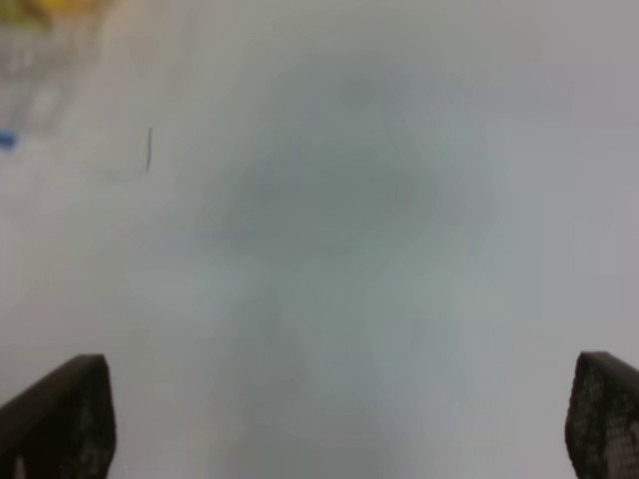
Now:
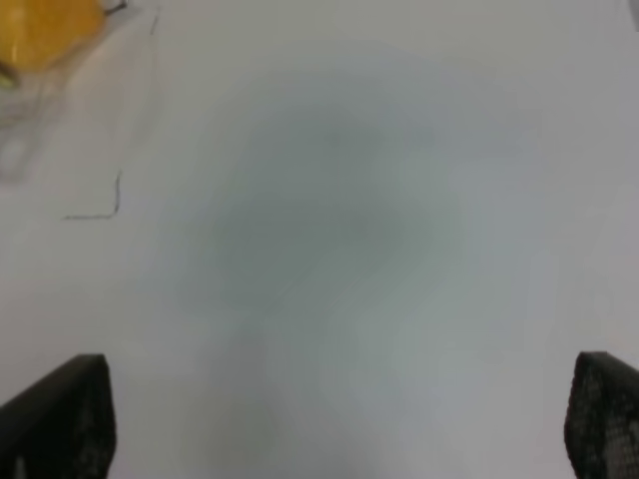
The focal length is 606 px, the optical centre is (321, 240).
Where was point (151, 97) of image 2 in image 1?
[185, 45]
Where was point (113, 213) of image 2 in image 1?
[144, 169]
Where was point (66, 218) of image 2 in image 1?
[97, 172]
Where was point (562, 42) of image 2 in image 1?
out of view
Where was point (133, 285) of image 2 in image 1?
[164, 246]
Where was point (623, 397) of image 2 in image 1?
on the gripper
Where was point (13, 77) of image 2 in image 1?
[44, 19]
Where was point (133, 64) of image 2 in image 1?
[167, 8]
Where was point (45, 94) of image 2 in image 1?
[76, 39]
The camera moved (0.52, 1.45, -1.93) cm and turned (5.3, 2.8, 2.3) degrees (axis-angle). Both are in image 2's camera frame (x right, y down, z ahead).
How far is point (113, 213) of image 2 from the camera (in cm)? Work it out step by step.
Same point in image 1: (144, 169)
Lens distortion: small
Without the rotation = (144, 169) rotated by (-5.3, -2.8, -2.3) degrees = (111, 233)
Disparity in y = 233 − 213 = 20 px
Pixels from centre = 233 − 240 = -7 px
Depth = (focal length × move down − pixels from centre × move ahead) ÷ disparity = (606 × 1.45 − (-7) × (-1.93)) ÷ 20 = (878.7 − 13.51) ÷ 20 = 865.19 ÷ 20 = 43.3 cm
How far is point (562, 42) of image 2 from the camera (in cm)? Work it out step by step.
Same point in image 1: out of view, so can't triangulate
Depth by eye ≈ 53.9 cm
